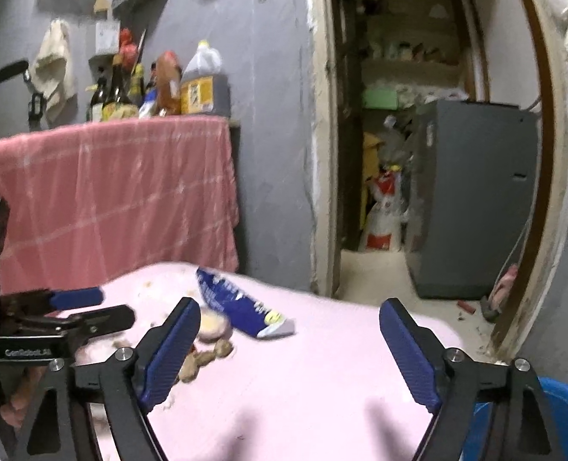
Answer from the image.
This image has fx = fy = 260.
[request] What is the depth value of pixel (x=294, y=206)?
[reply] Roughly 28.1 inches from the viewpoint.
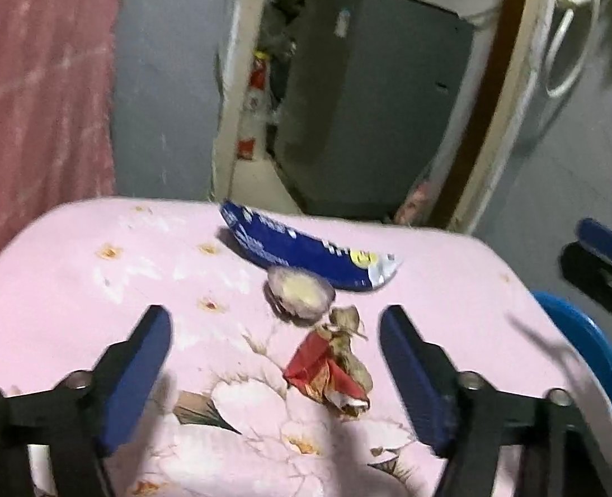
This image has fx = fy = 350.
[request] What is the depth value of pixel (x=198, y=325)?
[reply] Roughly 7.1 inches from the viewpoint.
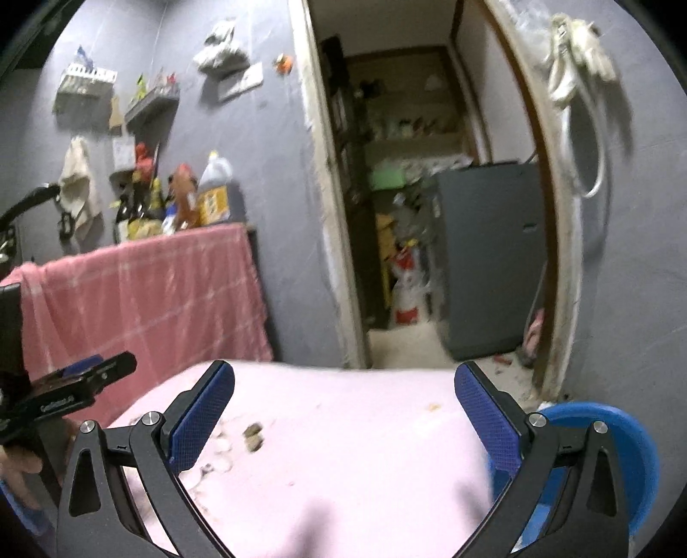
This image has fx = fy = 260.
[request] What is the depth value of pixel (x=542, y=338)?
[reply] Roughly 29.2 inches from the viewpoint.
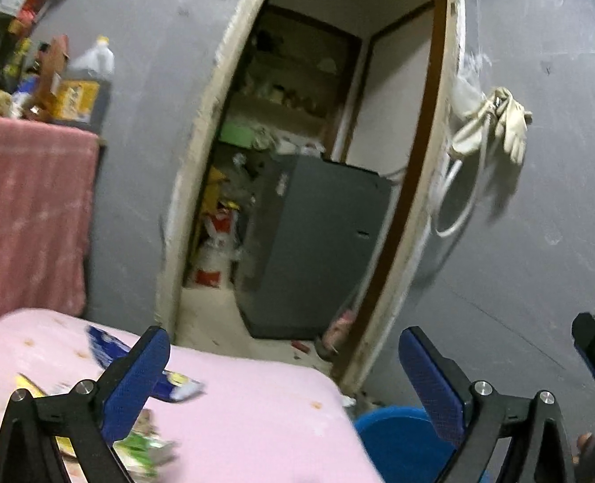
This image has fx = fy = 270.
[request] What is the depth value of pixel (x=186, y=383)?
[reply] Roughly 9.5 inches from the viewpoint.
